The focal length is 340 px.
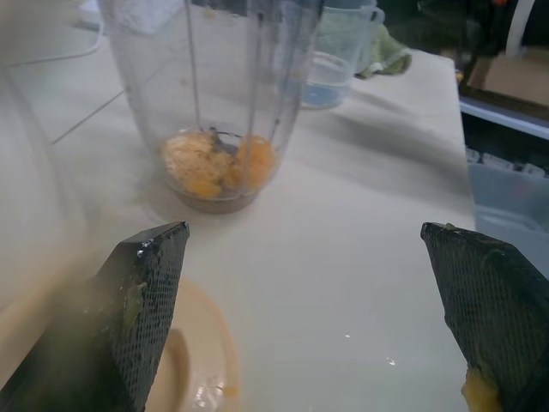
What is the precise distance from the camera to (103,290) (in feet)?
0.195

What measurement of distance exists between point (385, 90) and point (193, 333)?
1.343 ft

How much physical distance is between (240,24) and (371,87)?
14.04 inches

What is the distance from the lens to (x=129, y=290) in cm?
6.0

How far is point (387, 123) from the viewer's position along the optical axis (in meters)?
0.397

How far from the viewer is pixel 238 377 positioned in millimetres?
180

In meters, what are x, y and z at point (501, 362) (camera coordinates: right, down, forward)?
(0.044, 0.031, 0.064)

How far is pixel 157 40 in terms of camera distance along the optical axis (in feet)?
0.505

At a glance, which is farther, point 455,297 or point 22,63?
point 22,63

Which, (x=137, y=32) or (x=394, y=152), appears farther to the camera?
(x=394, y=152)

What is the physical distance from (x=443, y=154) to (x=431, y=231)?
315mm

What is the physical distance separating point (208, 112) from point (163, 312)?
130 millimetres

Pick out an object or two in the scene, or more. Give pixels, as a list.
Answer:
- jar (215,95)

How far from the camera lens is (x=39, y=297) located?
7.17 inches

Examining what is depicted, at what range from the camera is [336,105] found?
408 millimetres

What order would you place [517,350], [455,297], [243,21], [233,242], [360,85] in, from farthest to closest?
[360,85], [233,242], [243,21], [455,297], [517,350]

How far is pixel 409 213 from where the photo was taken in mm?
293

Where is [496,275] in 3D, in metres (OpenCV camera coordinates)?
(0.045, 0.014, 0.067)
